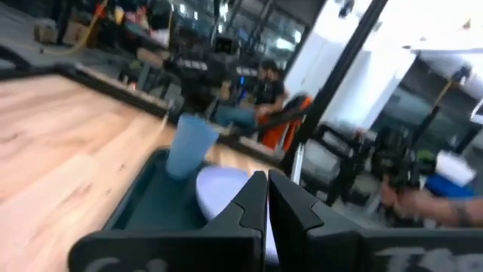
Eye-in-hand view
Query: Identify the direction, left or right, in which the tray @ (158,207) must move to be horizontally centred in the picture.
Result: right
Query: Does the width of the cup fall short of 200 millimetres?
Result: yes
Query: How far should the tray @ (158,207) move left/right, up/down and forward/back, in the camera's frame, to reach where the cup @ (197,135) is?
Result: right by 47 millimetres, up by 112 millimetres, forward by 68 millimetres
